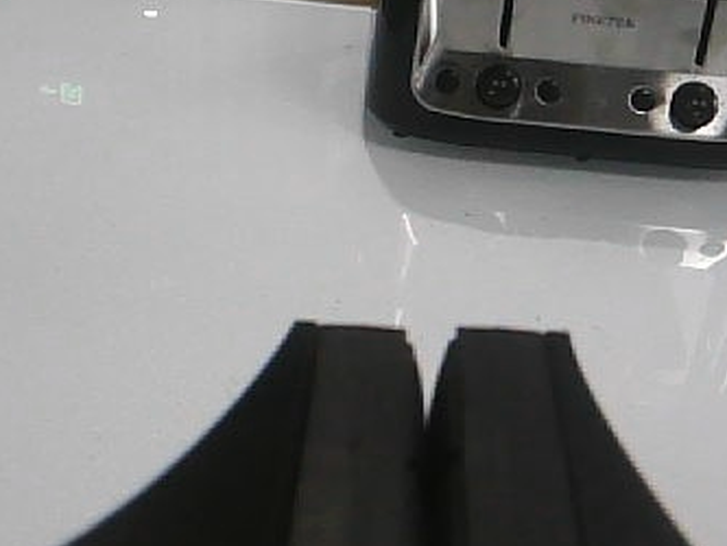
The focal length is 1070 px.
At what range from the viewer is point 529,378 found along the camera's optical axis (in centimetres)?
10.7

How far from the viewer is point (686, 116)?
608 mm

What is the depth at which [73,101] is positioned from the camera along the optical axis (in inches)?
26.09

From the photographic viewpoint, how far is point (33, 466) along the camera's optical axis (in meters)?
0.379

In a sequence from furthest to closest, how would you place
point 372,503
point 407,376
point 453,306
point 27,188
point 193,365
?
point 27,188, point 453,306, point 193,365, point 407,376, point 372,503

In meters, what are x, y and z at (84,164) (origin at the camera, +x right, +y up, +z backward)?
(-0.150, 0.059, -0.587)

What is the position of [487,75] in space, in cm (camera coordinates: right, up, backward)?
(7.2, 11.4, -61.0)

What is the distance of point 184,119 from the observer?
65.2 cm

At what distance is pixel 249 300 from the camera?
18.83 inches

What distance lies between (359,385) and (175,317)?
36.5 centimetres

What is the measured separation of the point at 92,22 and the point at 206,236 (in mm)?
345

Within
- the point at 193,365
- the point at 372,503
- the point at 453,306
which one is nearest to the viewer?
the point at 372,503

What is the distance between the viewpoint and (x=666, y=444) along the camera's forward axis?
0.410m

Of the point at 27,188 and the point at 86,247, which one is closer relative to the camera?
the point at 86,247

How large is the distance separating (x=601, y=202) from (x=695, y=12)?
4.73 inches

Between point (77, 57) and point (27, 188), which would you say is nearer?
point (27, 188)

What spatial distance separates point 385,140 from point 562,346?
540 mm

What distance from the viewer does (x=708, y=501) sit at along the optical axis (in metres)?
0.384

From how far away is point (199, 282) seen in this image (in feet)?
1.601

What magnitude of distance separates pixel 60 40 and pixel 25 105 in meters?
0.125

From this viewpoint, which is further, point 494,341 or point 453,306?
point 453,306

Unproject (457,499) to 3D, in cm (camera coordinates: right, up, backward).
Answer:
(0.8, -1.8, -8.8)

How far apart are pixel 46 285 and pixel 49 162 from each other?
129mm
